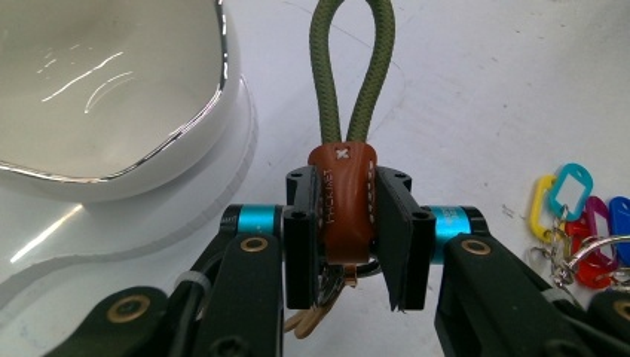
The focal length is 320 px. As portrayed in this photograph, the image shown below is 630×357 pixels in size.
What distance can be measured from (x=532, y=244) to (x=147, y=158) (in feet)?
0.718

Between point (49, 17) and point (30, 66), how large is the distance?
27mm

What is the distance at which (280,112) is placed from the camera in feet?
0.752

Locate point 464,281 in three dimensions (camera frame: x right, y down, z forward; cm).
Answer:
(2.9, 2.0, 6.2)

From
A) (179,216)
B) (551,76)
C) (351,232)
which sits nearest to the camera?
(351,232)

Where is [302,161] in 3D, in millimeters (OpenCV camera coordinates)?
(-9, -11, 214)

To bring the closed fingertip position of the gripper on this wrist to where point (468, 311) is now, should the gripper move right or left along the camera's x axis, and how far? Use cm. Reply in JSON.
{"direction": "right", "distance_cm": 1.9}

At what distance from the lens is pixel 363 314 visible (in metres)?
0.179

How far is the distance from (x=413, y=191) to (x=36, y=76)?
223 mm

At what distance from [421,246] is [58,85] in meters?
0.207

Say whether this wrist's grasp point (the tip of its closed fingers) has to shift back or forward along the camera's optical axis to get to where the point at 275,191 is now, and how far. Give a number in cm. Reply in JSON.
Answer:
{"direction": "forward", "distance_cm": 9.2}

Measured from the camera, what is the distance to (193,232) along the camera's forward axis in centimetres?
19.3

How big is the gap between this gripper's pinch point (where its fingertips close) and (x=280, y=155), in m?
0.110

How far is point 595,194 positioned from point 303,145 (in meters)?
0.196

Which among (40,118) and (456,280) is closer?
(456,280)

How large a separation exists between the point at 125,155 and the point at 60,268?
0.238 ft

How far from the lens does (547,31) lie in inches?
10.64

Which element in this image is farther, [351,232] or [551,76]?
[551,76]

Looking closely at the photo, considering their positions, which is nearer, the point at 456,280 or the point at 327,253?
the point at 456,280

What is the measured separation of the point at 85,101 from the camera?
190mm

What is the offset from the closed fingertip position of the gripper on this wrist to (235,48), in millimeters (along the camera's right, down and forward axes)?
(-49, -71, 44)

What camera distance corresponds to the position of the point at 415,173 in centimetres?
21.4

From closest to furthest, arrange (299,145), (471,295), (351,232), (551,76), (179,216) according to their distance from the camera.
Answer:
(471,295), (351,232), (179,216), (299,145), (551,76)

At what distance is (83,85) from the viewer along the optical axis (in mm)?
188

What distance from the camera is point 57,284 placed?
0.587 feet

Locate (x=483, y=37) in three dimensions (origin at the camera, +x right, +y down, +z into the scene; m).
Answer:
(0.139, -0.116, 0.265)

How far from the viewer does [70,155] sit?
17.7 centimetres
